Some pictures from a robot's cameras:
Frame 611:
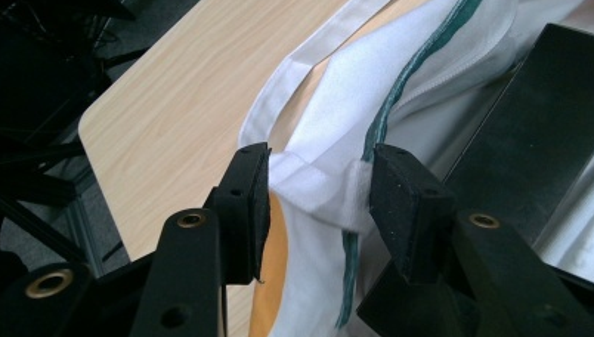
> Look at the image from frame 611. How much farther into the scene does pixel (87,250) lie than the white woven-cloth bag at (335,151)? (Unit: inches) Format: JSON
{"value_in": 36.1}
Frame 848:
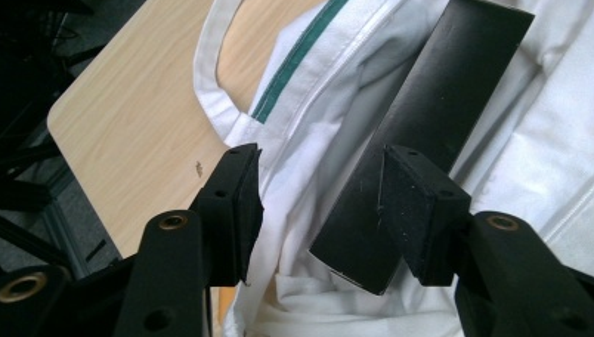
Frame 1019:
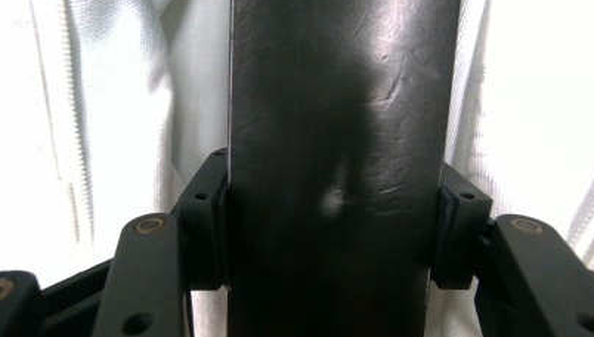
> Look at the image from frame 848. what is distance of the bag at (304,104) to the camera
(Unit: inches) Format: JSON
{"value_in": 8.4}
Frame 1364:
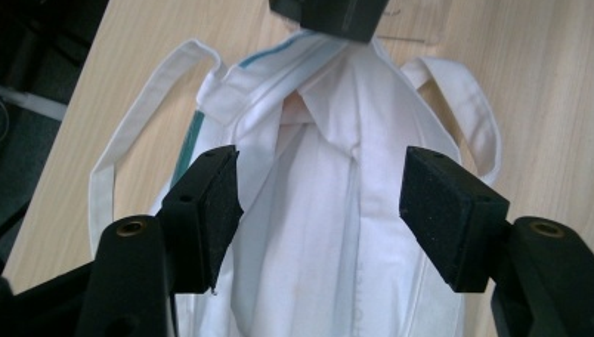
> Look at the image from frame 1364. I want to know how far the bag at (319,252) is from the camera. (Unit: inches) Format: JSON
{"value_in": 10.6}
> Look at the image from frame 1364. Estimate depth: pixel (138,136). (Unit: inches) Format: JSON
{"value_in": 14.2}
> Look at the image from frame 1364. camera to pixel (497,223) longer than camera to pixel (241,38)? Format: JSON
{"value": false}
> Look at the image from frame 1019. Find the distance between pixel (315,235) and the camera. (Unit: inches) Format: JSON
{"value_in": 3.1}
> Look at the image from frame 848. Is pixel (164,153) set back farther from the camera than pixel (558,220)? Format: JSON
{"value": true}
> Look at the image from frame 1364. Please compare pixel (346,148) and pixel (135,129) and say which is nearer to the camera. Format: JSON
{"value": "pixel (346,148)"}
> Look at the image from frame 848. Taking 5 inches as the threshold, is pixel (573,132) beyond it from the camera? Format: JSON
{"value": true}
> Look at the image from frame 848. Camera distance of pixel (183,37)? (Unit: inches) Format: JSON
{"value_in": 13.6}
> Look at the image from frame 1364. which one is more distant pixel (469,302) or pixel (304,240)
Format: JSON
{"value": "pixel (304,240)"}
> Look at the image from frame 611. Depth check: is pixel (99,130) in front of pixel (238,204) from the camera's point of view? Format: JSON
{"value": false}
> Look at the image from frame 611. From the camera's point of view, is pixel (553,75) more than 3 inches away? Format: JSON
{"value": true}
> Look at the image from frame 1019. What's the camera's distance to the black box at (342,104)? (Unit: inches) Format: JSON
{"value_in": 2.8}
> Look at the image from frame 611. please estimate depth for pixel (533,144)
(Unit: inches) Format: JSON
{"value_in": 6.1}
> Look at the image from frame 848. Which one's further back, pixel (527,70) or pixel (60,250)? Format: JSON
{"value": "pixel (60,250)"}
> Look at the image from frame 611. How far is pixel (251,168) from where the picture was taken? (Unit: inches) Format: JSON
{"value_in": 3.8}
